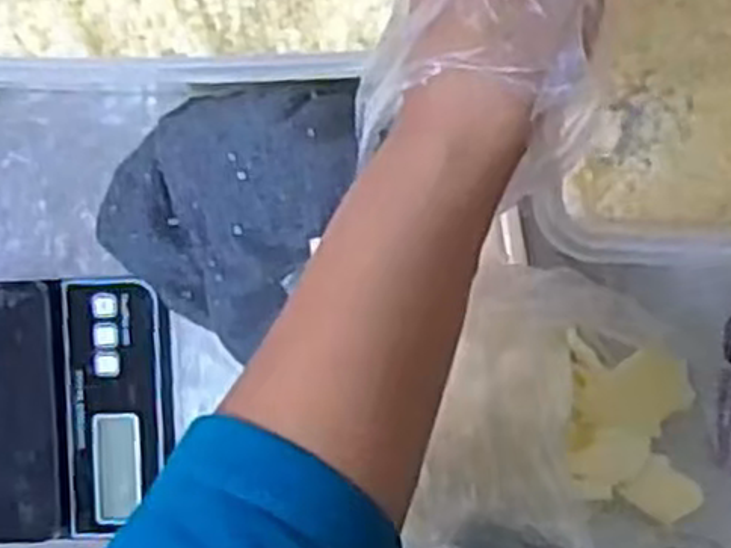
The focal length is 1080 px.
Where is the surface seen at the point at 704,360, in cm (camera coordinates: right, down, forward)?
(15.8, 4.0, 49.9)

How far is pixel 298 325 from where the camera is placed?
311 mm

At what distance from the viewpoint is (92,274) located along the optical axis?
55.6 cm

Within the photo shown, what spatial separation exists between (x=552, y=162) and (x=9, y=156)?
0.32 metres

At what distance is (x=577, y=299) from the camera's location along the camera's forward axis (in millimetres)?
426

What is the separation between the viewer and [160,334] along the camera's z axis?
0.54 m

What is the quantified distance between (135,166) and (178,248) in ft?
0.15

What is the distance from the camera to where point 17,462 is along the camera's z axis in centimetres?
53.3

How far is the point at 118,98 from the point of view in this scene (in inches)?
21.63

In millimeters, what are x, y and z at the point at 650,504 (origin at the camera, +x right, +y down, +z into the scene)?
(113, 91, 423)

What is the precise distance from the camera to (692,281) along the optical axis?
49.7cm

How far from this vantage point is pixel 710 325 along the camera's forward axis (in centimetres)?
49.9

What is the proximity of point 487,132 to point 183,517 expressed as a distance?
5.38 inches

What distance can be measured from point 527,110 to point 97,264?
0.31 m

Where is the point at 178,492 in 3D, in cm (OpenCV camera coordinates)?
(-5.1, 6.0, 29.5)

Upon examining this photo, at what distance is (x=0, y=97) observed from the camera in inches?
22.18
